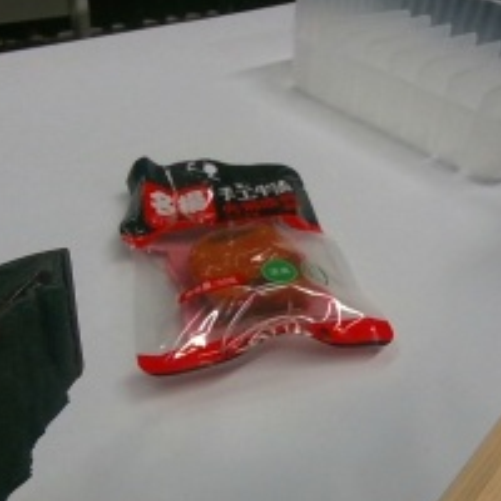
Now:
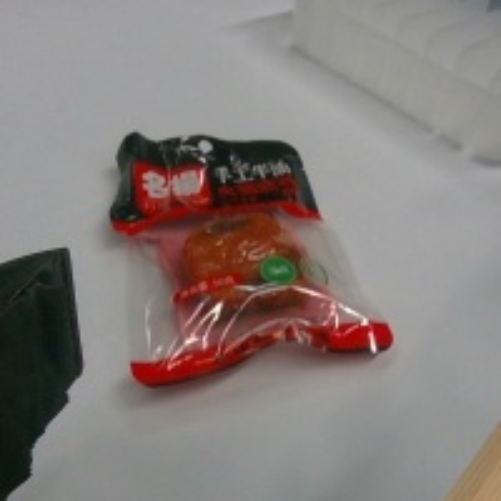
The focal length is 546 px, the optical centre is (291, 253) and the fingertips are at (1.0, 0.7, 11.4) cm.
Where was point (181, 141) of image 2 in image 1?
[187, 165]
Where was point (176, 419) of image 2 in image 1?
[183, 411]
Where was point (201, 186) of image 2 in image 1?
[206, 204]
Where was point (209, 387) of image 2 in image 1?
[214, 381]
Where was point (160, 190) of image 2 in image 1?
[167, 208]
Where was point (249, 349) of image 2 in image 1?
[252, 342]
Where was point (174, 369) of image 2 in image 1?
[179, 360]
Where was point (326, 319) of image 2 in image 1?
[327, 315]
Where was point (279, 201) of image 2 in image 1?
[280, 215]
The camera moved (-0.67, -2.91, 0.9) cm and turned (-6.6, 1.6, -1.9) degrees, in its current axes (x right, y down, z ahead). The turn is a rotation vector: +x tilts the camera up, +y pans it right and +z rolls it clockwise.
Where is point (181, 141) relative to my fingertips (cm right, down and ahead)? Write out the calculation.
Same point in image 1: (187, 165)
Lens distortion: small
Without the rotation = (187, 165) rotated by (6.6, -1.6, 1.9) degrees = (172, 94)
Shift in y = 94 - 141 = -47 px
Pixels from centre = 94 - 253 = -159 px
Depth = (focal length · move down - pixels from centre · move ahead) / shift = (546 · (-2.91) - (-159) · 0.9) / (-47) = (-1588.86 - (-143.1)) / (-47) = -1445.76 / (-47) = 30.8 cm
Right of the camera = (x - centre x) · depth / focal length = (181 - 291) · 30.8 / 546 = -6.2 cm
Down from the camera = (y - centre y) · depth / focal length = (141 - 253) · 30.8 / 546 = -6.3 cm
From the fingertips = (right, down, depth) - fingertips = (-6.2, -6.3, 30.8) - (1.0, 0.7, 11.4) = (-7.2, -7.0, 19.4) cm
Between the fingers? no
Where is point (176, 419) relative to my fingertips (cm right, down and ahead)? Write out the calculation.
Same point in image 1: (183, 411)
Lens distortion: small
Without the rotation = (183, 411) rotated by (6.6, -1.6, 1.9) degrees = (166, 342)
Shift in y = 342 - 419 = -77 px
Pixels from centre = 342 - 253 = 89 px
Depth = (focal length · move down - pixels from centre · move ahead) / shift = (546 · (-2.91) - 89 · 0.9) / (-77) = (-1588.86 - 80.1) / (-77) = -1668.96 / (-77) = 21.7 cm
Right of the camera = (x - centre x) · depth / focal length = (176 - 291) · 21.7 / 546 = -4.6 cm
Down from the camera = (y - centre y) · depth / focal length = (419 - 253) · 21.7 / 546 = 6.6 cm
From the fingertips = (right, down, depth) - fingertips = (-4.6, 6.6, 21.7) - (1.0, 0.7, 11.4) = (-5.6, 5.9, 10.3) cm
Between the fingers? no
